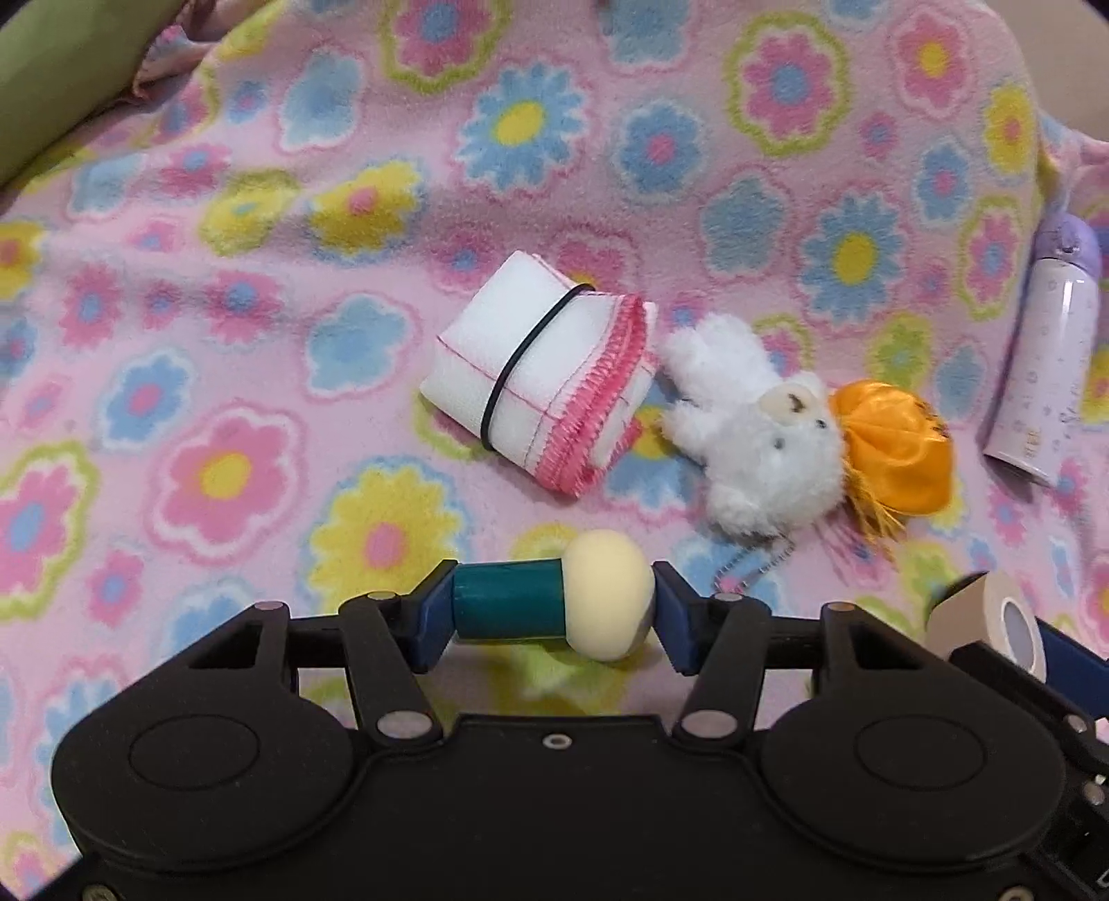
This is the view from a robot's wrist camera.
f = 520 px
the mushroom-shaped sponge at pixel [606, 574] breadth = 0.02 m
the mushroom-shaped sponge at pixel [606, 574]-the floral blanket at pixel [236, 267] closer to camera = the mushroom-shaped sponge
